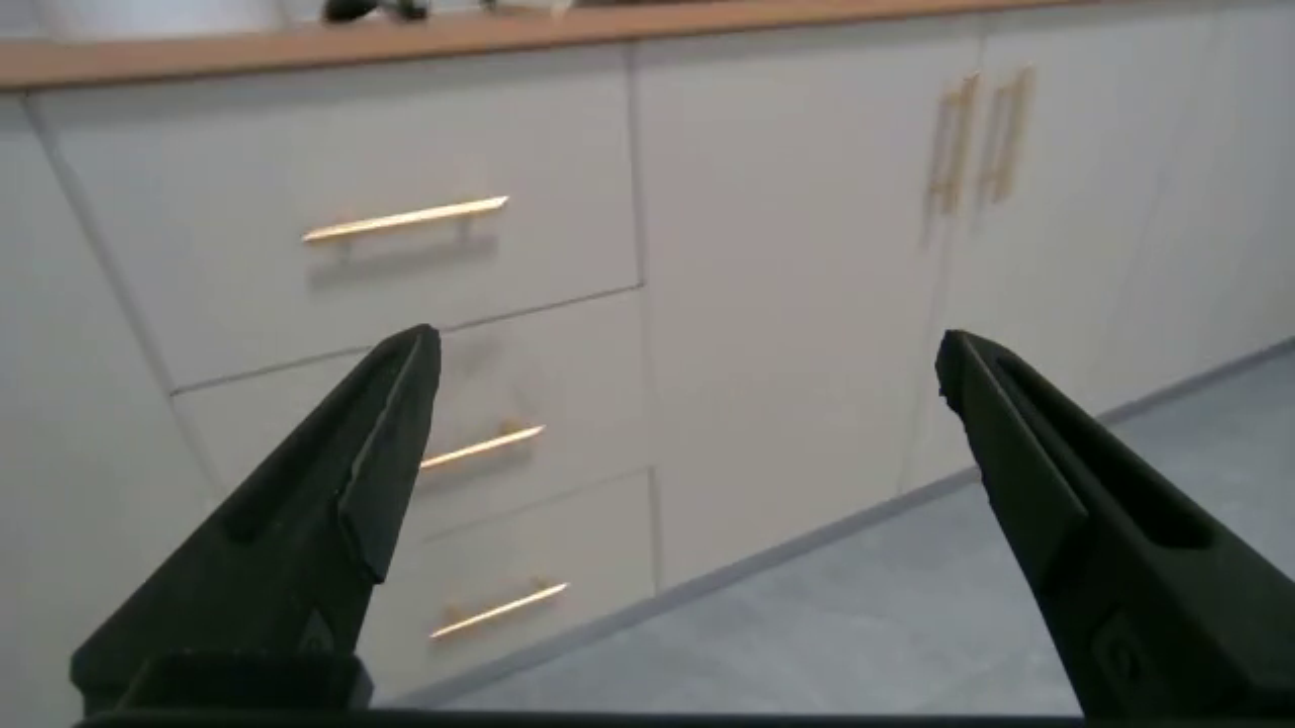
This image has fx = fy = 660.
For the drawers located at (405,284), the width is 20.7 cm.
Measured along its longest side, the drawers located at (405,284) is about 38.0 cm.
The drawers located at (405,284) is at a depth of 53.5 cm.
